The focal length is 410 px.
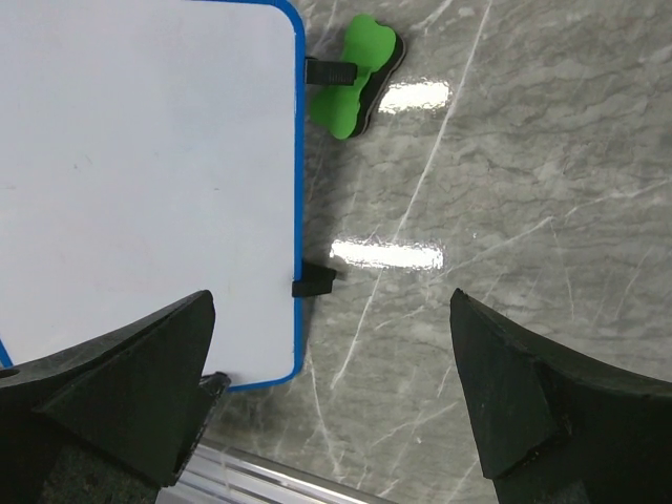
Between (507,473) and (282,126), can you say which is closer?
(507,473)

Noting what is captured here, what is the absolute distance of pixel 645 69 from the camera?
8.57 inches

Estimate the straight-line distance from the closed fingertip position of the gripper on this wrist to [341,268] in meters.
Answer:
0.18

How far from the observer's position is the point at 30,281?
267mm

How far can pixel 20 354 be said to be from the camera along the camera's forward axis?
0.957ft

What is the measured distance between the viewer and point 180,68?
0.23 meters

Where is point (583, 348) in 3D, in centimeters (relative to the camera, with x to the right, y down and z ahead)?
(15.6, 6.4, 26.7)

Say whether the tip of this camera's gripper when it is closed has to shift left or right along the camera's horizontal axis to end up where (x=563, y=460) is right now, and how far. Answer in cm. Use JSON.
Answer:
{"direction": "right", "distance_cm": 4.4}

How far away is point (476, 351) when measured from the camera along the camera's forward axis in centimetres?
11.8

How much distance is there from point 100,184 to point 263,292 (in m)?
0.13

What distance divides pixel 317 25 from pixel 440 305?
21.4 centimetres

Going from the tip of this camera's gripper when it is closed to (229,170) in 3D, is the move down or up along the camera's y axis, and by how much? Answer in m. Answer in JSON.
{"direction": "up", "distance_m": 0.068}

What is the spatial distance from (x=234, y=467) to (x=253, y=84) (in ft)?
1.30

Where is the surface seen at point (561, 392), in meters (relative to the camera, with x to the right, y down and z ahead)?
(0.038, 0.025, 0.072)

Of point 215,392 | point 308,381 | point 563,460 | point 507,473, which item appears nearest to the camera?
point 563,460

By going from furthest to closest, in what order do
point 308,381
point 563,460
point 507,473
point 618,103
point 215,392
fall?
point 308,381, point 215,392, point 618,103, point 507,473, point 563,460

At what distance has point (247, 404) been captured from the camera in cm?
41.2

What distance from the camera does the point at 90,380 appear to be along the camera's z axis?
0.257ft

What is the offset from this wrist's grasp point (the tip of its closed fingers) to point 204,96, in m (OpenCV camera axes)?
(-0.074, -0.106, 0.084)

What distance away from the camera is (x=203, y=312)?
0.14m

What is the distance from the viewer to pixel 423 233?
29.1cm

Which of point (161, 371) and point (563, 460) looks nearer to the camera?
point (563, 460)

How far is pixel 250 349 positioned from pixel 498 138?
0.24 meters

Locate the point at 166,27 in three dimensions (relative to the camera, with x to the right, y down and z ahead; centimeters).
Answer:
(-9.4, -11.7, 21.6)

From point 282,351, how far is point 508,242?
19.5cm

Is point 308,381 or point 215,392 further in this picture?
point 308,381

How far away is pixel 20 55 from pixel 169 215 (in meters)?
0.11
